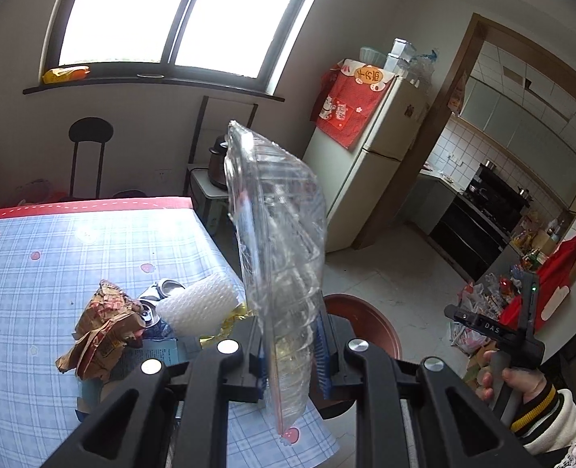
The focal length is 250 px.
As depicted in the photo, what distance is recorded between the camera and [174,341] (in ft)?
0.98

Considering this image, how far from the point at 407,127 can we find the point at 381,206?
70.3 cm

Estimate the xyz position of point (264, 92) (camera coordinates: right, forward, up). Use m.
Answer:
(-0.162, 1.486, 0.957)

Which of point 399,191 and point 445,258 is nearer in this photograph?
point 399,191

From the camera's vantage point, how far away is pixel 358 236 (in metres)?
2.09

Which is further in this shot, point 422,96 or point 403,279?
point 403,279

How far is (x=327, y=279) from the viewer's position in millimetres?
1711

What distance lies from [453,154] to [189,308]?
382.8 cm

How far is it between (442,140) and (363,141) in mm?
2586

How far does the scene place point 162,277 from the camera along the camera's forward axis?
1.374ft

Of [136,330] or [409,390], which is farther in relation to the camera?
[136,330]

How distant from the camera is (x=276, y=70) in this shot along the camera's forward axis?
1388 millimetres

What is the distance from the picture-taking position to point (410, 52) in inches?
41.92

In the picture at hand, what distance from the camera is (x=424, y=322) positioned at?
1.70 m

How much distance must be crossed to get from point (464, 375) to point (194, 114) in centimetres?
262.3

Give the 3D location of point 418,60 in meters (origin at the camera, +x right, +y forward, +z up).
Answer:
(0.814, 1.120, 1.098)

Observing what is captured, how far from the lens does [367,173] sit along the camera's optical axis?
1.50m

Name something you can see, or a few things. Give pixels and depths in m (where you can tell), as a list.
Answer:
- white foam fruit net [198,307]
- crumpled brown paper wrapper [105,331]: 0.213 m
- clear plastic clamshell container [279,238]
- table [48,238]
- crushed drink can [157,299]
